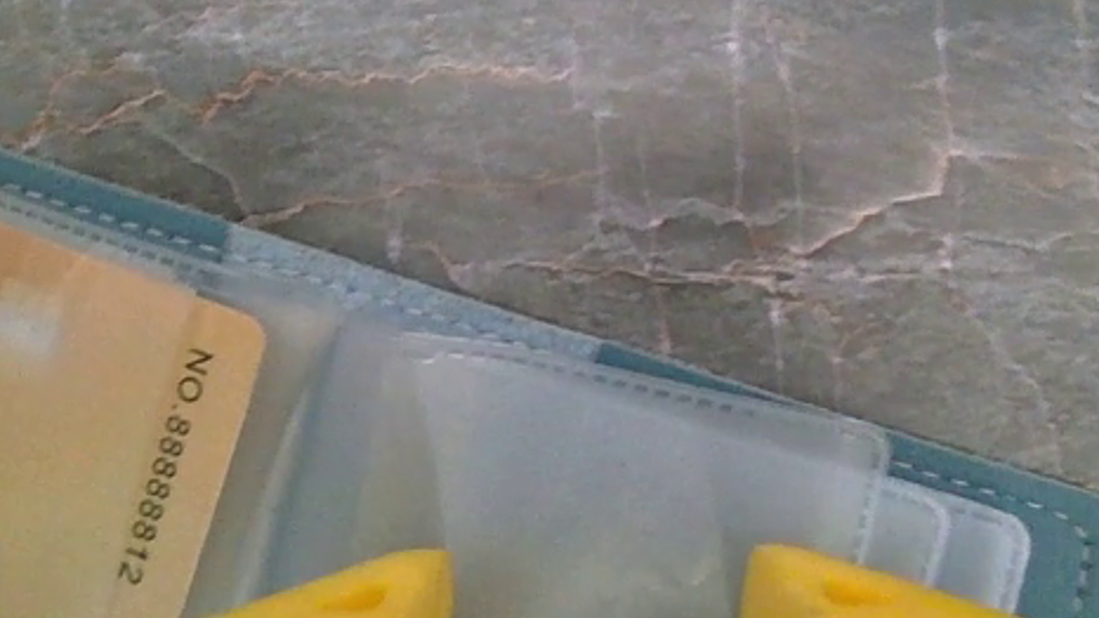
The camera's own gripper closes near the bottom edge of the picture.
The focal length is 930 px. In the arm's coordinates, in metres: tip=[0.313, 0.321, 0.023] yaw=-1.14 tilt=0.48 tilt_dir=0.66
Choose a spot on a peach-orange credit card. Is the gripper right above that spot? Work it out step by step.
Peach-orange credit card: at (43, 397)
Where the gripper would land: (610, 572)
Error right in the picture: about -0.059 m
Error up in the picture: about 0.018 m
Picture right, in the arm's axes = (cos(yaw), sin(yaw)) = (cos(-1.14), sin(-1.14)) = (0.418, -0.909)
Picture up, in the arm's axes = (-sin(yaw), cos(yaw)) = (0.909, 0.418)
Move = error right * picture right + error up * picture up = -0.059 * (0.418, -0.909) + 0.018 * (0.909, 0.418) = (-0.008, 0.061) m
Target = tip + move = (0.313, 0.321) + (-0.008, 0.061) = (0.305, 0.382) m
Distance to move = sqrt((-0.008)^2 + 0.061^2) = 0.062 m
Lined up (within 0.02 m)? 0.062 >= 0.02, so no
